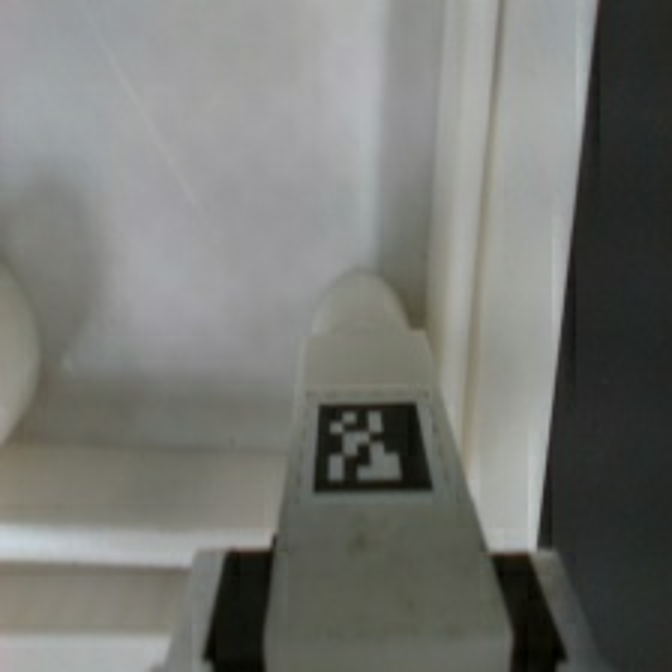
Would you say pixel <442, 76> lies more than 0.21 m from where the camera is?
no

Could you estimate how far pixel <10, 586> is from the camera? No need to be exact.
about 0.14 m

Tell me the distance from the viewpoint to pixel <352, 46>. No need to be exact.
about 0.13 m

